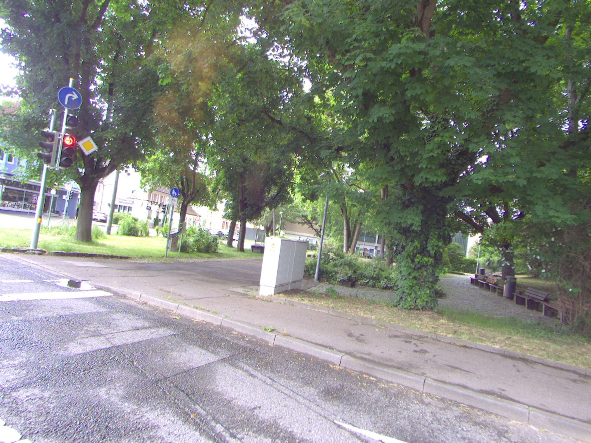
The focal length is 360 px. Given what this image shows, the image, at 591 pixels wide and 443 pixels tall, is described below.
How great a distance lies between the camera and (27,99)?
15.1 m

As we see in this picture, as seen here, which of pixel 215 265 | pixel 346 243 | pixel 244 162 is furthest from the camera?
pixel 346 243

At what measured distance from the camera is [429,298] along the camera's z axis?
8.31m

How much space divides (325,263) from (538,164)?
11073 mm

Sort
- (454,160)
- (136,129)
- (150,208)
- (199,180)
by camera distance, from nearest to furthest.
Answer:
1. (454,160)
2. (136,129)
3. (199,180)
4. (150,208)

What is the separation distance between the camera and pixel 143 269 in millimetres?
11009

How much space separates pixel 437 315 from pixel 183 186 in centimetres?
2720

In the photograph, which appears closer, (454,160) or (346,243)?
(454,160)

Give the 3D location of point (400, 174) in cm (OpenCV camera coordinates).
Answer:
(210, -89, 726)

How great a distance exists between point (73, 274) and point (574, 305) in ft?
36.9

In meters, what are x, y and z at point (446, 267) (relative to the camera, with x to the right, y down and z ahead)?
(3.43, 1.02, 8.23)

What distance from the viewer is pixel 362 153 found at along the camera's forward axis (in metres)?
7.80

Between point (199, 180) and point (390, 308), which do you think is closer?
point (390, 308)

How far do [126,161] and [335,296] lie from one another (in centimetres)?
1270

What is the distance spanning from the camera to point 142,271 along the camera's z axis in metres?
10.5

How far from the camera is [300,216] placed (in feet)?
212

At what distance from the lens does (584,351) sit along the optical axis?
659cm

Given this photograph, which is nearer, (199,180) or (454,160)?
(454,160)

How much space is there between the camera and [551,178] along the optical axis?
5684 mm

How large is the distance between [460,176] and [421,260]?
2.01 meters

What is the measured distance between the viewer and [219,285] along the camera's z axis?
31.7 ft

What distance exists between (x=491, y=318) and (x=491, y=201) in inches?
128

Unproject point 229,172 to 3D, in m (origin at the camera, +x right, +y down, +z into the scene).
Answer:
(-3.92, -2.80, 21.72)
